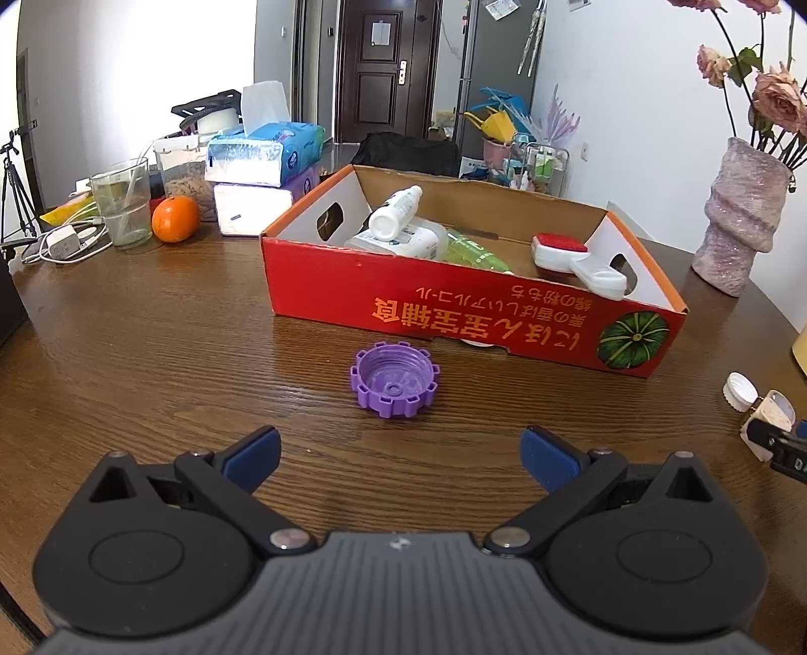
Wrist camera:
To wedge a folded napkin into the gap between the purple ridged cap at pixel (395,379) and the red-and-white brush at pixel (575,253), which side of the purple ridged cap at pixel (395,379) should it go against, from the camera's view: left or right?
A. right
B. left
A
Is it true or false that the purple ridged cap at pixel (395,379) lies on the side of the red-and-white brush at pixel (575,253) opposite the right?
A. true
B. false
A
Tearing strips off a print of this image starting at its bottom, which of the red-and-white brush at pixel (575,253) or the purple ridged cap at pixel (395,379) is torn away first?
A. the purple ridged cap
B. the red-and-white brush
A
